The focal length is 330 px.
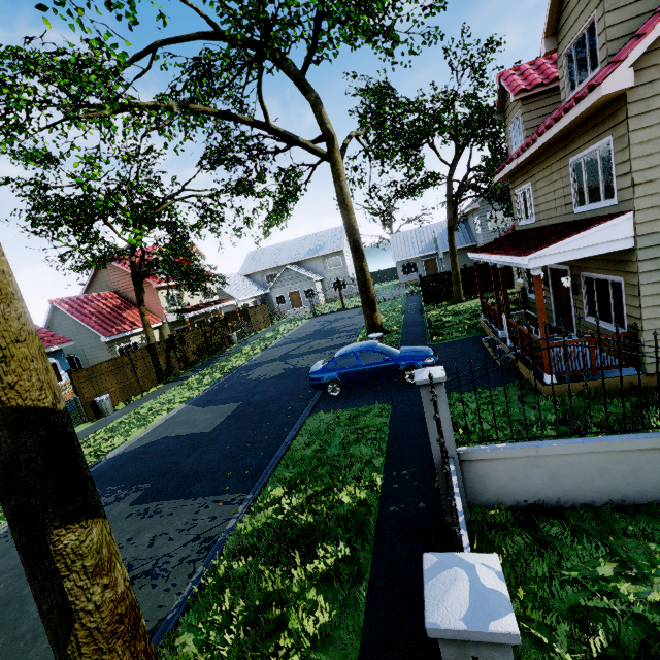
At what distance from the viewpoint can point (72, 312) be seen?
22.4 m

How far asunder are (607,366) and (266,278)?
136 ft

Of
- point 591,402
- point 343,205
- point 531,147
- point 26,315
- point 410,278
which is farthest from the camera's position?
point 410,278

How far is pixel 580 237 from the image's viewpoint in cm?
695

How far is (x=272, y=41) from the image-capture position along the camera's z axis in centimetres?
1163

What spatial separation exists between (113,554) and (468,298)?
22867 mm

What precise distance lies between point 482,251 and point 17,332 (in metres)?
13.1

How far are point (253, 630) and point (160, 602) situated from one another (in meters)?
2.04

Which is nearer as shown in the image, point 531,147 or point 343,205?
point 531,147

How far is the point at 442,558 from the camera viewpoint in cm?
198

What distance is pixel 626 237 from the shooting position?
6781 mm

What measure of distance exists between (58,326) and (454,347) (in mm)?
26134

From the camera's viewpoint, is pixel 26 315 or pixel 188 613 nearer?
pixel 26 315

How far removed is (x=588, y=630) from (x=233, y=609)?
4340 millimetres

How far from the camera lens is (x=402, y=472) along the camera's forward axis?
6.70m

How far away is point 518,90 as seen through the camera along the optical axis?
10758 millimetres

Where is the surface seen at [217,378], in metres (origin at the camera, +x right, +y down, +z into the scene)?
(-6.30, 2.73, 18.41)

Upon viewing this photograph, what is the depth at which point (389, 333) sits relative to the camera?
1891 cm

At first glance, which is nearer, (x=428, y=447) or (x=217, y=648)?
(x=217, y=648)

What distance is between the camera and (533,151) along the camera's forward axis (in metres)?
9.62

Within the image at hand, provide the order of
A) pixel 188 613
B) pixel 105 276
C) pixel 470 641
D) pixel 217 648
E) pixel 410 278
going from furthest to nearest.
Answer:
pixel 410 278, pixel 105 276, pixel 188 613, pixel 217 648, pixel 470 641

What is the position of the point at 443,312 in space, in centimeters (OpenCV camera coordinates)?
(695, -104, 2014)

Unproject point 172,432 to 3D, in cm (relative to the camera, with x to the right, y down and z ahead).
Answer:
(-582, 380, 1221)
